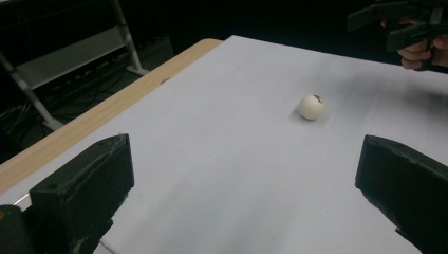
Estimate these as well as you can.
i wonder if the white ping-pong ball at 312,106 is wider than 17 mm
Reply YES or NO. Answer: YES.
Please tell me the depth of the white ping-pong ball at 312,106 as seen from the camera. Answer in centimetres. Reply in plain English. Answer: The distance from the camera to the white ping-pong ball at 312,106 is 35.4 cm.
